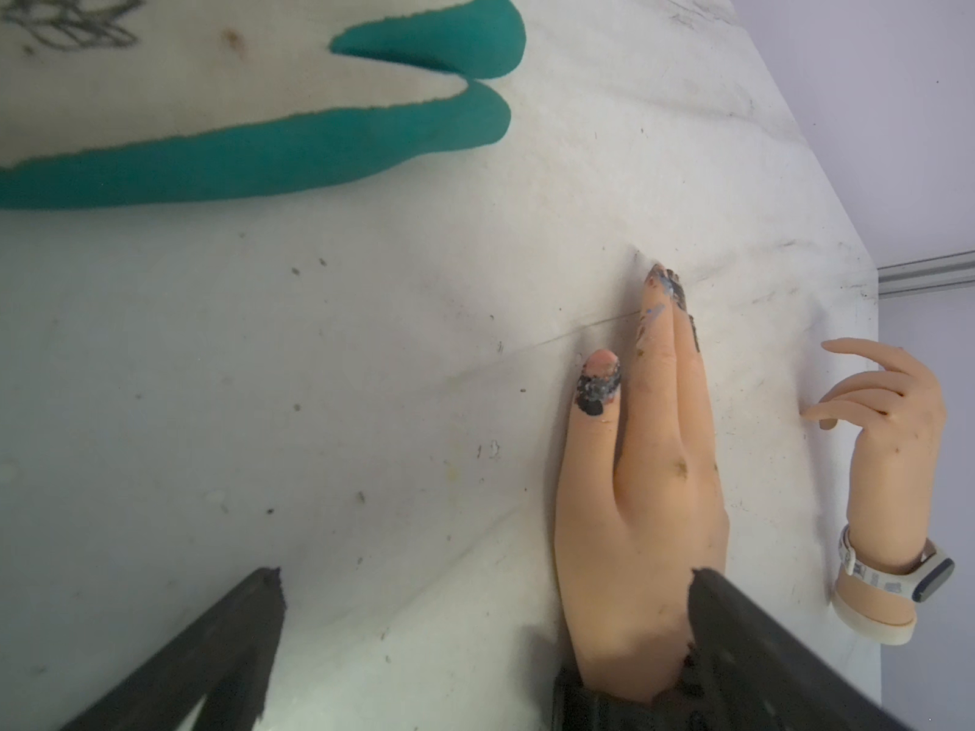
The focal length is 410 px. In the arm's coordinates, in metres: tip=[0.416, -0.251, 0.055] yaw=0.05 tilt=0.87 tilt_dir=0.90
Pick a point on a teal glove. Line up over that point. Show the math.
Teal glove: at (81, 102)
Spot straight below the gripper: (418, 554)
Offset right in the picture ~ -0.079 m
Offset up in the picture ~ 0.090 m
Picture right, in the arm's axes = (cos(yaw), sin(yaw)) = (cos(0.05), sin(0.05)) = (0.999, 0.050)
Picture up, in the arm's axes = (-sin(yaw), cos(yaw)) = (-0.050, 0.999)
Move = offset right * picture right + offset up * picture up = -0.079 * (0.999, 0.050) + 0.090 * (-0.050, 0.999) = (-0.083, 0.086) m
Target = tip + move = (0.416, -0.251) + (-0.083, 0.086) = (0.333, -0.165) m
Distance to move = sqrt((-0.083)**2 + 0.086**2) = 0.120 m
Lined up before the move (within 0.02 m)? 0.120 >= 0.02, so no
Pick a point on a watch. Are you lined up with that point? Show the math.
Watch: at (914, 585)
Spot straight below the gripper: (418, 554)
Offset right in the picture ~ 0.356 m
Offset up in the picture ~ -0.070 m
Picture right, in the arm's axes = (cos(yaw), sin(yaw)) = (cos(0.05), sin(0.05)) = (0.999, 0.050)
Picture up, in the arm's axes = (-sin(yaw), cos(yaw)) = (-0.050, 0.999)
Move = offset right * picture right + offset up * picture up = 0.356 * (0.999, 0.050) + (-0.070) * (-0.050, 0.999) = (0.359, -0.052) m
Target = tip + move = (0.416, -0.251) + (0.359, -0.052) = (0.775, -0.303) m
Distance to move = sqrt(0.359**2 + (-0.052)**2) = 0.363 m
Lined up (within 0.02 m)? 0.363 >= 0.02, so no
